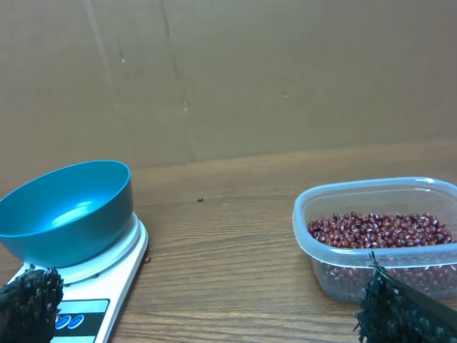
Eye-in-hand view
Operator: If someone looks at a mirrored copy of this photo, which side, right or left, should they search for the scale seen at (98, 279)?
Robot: right
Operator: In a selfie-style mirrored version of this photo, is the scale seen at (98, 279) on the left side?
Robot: no
